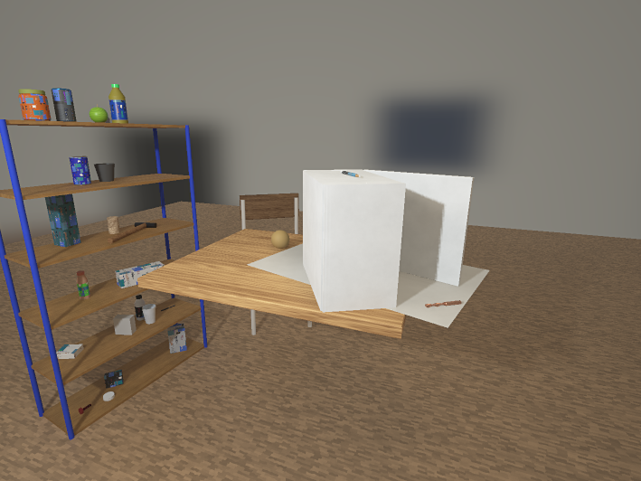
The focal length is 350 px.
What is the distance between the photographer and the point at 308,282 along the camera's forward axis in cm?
97.6

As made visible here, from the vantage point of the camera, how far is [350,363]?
2.022 m

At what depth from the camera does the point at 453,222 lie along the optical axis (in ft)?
3.067

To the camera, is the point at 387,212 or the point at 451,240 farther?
the point at 451,240

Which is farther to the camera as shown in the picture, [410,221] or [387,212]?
[410,221]

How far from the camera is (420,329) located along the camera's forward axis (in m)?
2.399

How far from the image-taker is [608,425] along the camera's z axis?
1652mm

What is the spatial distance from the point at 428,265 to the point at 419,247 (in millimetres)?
55

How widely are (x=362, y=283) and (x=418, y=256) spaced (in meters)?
0.278

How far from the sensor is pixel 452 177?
911mm

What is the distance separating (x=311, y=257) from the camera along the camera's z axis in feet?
3.050

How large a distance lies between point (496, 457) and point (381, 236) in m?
1.255

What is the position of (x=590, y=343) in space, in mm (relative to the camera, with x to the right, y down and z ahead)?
(1691, 642, 2295)

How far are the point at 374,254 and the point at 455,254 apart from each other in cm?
28.1

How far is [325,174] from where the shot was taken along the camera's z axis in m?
0.918

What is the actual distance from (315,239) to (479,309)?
2.250 metres

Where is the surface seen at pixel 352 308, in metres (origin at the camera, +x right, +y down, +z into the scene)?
(0.073, 0.159, 0.826)

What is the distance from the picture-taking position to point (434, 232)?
0.972 meters

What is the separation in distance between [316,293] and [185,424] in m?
1.155

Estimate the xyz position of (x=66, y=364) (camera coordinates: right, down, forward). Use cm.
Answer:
(-112.4, 55.1, 151.9)
